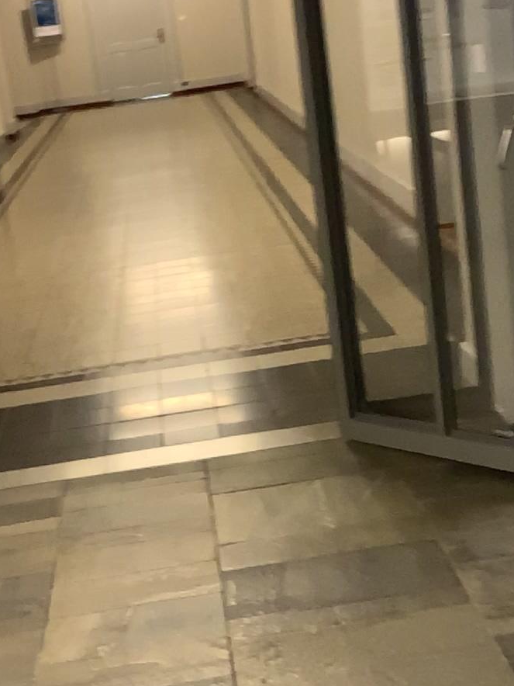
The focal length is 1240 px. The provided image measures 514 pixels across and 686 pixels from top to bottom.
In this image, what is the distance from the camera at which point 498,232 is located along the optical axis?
3.45 meters

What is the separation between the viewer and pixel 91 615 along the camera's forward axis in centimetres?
313

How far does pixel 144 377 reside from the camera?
4887 millimetres

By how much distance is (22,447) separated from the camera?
4.38 m

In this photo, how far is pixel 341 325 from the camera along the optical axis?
13.1 feet

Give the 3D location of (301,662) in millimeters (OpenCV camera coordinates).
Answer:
(98, 709, 2807)

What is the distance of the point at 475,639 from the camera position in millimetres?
2811

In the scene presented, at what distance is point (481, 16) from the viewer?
3.73m

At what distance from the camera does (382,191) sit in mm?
4598

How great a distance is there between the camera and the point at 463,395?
381cm

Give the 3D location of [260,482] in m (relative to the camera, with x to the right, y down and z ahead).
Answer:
(0.01, 0.42, 3.82)
